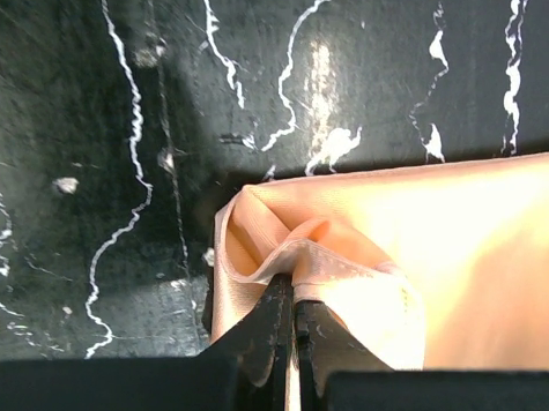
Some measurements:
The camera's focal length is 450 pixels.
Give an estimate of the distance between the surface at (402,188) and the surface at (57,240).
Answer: About 0.113 metres
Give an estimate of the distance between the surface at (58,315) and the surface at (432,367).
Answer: About 0.162 metres
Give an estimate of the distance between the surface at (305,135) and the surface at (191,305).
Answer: About 0.068 metres
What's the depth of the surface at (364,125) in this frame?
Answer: About 0.152 metres
